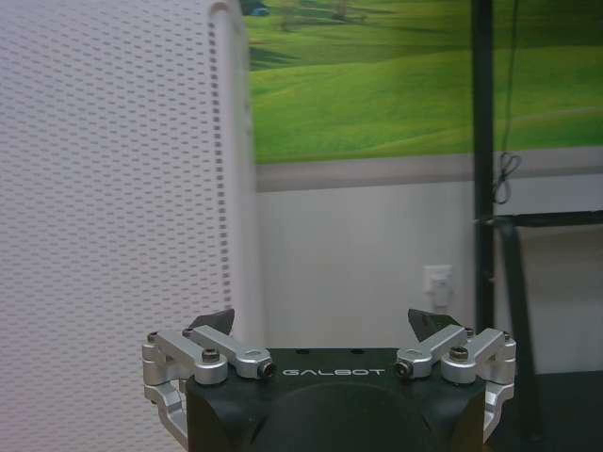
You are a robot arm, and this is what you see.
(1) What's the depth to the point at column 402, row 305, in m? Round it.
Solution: 1.15
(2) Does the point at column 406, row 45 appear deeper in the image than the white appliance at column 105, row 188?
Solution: Yes.
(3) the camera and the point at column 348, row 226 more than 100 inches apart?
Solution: No.
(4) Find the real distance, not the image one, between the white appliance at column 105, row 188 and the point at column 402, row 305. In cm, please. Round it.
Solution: 89
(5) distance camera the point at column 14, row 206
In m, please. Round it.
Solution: 0.62
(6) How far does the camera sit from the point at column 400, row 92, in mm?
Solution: 1100
